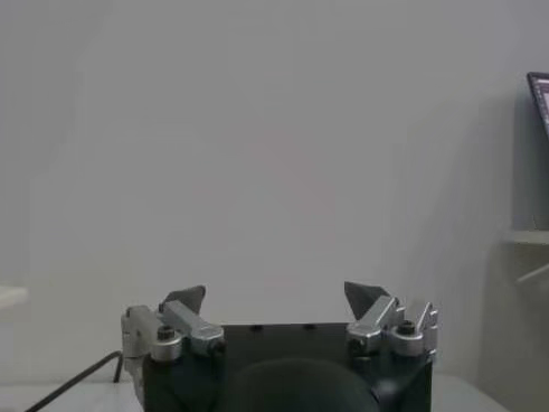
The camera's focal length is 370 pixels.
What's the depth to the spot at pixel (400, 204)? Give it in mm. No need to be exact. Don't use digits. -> five hundred eighty-one millimetres
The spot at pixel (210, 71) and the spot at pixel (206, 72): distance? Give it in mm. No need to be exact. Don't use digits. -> seven millimetres
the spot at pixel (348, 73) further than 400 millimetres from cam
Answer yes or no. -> yes
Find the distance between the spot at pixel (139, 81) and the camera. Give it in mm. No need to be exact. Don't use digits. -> five hundred thirty millimetres
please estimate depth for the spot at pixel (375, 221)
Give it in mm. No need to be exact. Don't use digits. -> five hundred seventy-four millimetres
